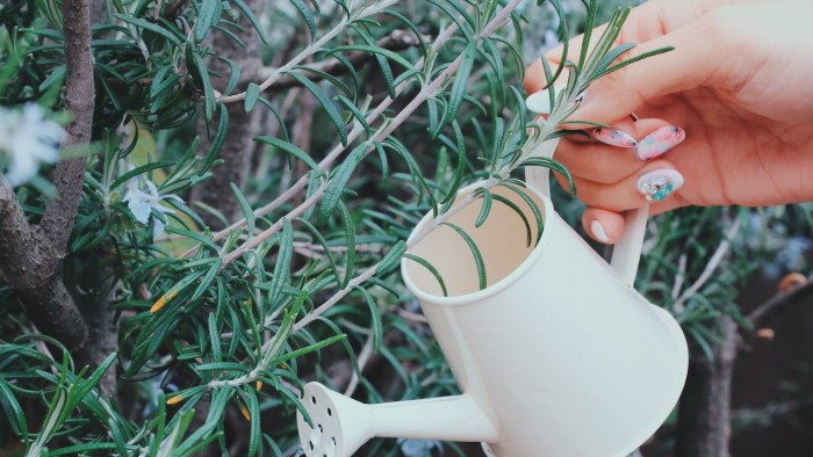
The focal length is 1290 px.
Query: how long the watering can spout at 381,420 in real life
Result: 2.2 inches
Query: Who's closer to the camera, the thin twig at 337,64 or the white watering can at 524,349?
Result: the white watering can
Query: How far away from the viewer does the watering can spout at 381,420 sit?
Result: 14.6 inches
